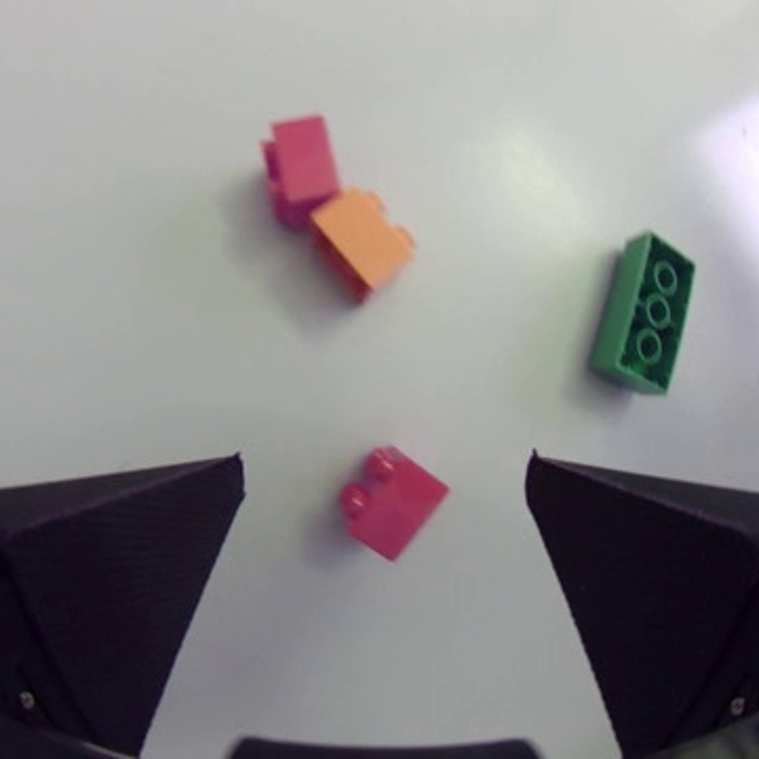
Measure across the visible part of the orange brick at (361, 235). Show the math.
Real size ≈ 3.3 cm
Opposite edges: (331, 198), (393, 276)
Apparent size = √((393 − 331)² + (276 − 198)²) = 100 px
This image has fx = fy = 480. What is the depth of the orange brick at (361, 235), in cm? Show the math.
Distance = focal length × real size ÷ apparent size = 480 × 3.3 ÷ 100 = 15.8 cm
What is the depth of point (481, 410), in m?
0.19
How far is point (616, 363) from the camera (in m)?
0.17
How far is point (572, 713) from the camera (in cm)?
18.0
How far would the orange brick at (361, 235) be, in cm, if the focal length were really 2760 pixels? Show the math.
Distance = focal length × real size ÷ apparent size = 2760 × 3.3 ÷ 100 = 91.1 cm
